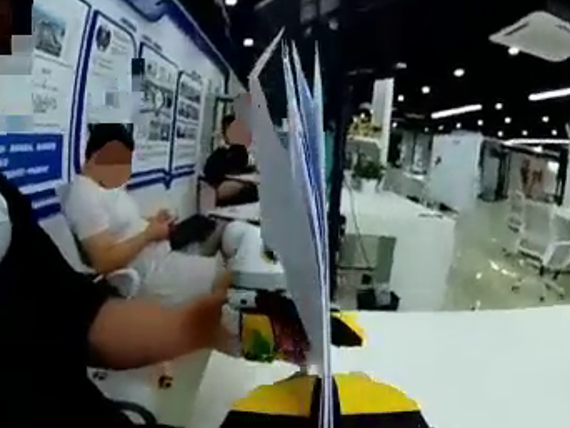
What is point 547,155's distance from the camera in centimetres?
467.5

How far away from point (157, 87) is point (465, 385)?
10.521 feet

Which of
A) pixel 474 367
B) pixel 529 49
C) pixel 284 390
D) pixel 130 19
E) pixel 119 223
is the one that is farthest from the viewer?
pixel 529 49

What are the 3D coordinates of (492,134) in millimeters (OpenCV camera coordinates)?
(3367, -1340, 4939)

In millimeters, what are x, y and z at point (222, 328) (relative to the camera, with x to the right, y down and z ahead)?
(-72, 127, 374)

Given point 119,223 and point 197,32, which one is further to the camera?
point 197,32

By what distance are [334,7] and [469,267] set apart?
364.8 centimetres

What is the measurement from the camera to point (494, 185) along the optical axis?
503.4cm

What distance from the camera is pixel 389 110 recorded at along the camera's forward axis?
136.93 inches

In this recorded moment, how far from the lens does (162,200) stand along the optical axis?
344.9cm

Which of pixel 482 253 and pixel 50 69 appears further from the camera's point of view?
pixel 482 253

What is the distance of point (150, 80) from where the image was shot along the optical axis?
2756 mm

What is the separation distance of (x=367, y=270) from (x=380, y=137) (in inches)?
69.27

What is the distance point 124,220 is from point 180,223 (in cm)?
32.1

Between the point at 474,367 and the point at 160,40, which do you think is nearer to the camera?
the point at 474,367

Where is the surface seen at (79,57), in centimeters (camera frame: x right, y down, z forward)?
(-122.8, -90.2, 165.3)

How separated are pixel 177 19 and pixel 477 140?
2996 millimetres

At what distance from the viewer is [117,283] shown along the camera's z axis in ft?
4.443

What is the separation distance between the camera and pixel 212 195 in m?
1.686

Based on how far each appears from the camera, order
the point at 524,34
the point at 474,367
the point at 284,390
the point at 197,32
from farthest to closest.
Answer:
the point at 197,32 → the point at 524,34 → the point at 474,367 → the point at 284,390

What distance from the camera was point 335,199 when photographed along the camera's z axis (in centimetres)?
105.0

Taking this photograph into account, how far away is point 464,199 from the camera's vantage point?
2392 millimetres

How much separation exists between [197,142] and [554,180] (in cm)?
569.7
